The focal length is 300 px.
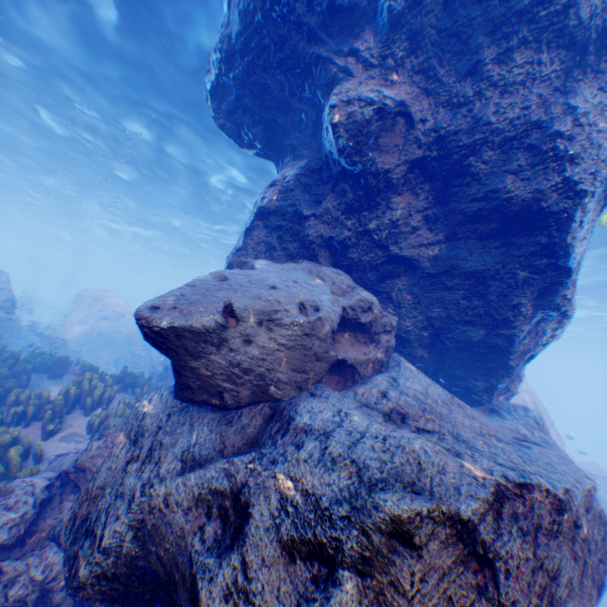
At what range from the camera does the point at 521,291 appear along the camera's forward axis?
16.6 feet

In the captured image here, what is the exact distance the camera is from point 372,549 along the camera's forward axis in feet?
6.49

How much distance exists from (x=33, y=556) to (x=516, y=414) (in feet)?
25.3

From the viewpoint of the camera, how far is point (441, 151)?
4930 millimetres

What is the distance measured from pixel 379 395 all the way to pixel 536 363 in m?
91.1

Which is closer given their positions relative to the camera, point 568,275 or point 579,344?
point 568,275

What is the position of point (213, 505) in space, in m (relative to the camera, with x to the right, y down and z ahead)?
(-0.73, 1.65, 2.49)

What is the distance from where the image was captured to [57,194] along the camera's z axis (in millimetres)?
26469

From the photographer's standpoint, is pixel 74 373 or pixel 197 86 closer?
pixel 74 373

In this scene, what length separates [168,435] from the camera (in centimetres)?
320

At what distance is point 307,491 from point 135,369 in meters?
18.1

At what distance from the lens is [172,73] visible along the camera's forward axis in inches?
435

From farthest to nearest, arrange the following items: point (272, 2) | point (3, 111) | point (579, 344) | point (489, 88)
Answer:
point (579, 344) > point (3, 111) > point (272, 2) > point (489, 88)

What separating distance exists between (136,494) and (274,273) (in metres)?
3.11

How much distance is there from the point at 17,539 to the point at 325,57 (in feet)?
26.0

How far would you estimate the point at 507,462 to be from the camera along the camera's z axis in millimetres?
3078

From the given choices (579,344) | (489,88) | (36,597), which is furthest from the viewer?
(579,344)

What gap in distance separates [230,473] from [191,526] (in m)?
0.46

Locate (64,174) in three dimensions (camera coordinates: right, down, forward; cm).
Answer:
(-1712, -929, 2178)

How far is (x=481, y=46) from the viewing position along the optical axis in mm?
4445

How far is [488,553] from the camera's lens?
208 centimetres

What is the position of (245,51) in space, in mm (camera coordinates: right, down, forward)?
(-1039, -4485, 5406)

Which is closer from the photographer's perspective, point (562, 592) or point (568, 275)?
point (562, 592)
